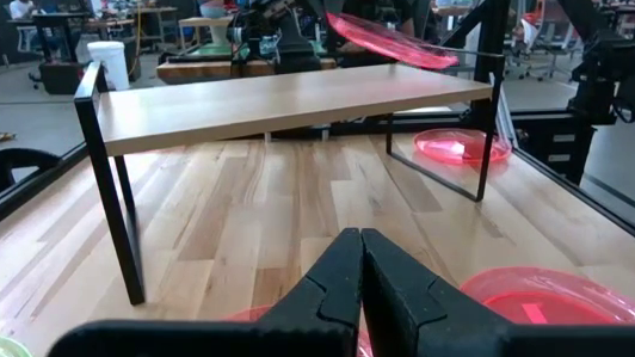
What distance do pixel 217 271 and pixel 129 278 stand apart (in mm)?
81

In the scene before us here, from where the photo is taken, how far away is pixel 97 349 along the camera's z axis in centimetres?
3.4

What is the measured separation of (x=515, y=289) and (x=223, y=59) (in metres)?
1.725

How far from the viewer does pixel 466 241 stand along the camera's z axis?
408 mm

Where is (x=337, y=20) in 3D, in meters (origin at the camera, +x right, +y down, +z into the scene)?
(0.022, -0.175, 0.429)

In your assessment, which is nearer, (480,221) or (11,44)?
(480,221)

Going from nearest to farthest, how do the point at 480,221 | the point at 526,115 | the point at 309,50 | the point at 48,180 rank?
the point at 480,221 → the point at 48,180 → the point at 309,50 → the point at 526,115

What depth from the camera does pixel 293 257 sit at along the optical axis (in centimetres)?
39.6

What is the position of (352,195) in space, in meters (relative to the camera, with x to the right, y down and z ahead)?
(0.048, 0.022, 0.518)

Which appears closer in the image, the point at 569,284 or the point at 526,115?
the point at 569,284

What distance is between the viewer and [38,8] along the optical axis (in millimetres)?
4782

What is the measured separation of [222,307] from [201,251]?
3.68 inches

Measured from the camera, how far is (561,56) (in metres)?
4.672

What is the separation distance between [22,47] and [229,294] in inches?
242.48

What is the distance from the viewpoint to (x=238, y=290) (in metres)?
0.353

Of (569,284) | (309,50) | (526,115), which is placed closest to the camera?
(569,284)

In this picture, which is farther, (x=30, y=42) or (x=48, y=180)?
(x=30, y=42)

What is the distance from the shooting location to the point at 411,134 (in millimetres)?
744

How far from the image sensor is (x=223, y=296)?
1.132 ft

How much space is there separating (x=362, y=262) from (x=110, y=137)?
265mm

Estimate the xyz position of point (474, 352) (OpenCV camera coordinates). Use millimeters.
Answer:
(17, 19, 42)

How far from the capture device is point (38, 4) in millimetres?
4768

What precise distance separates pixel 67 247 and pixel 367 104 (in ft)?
1.165
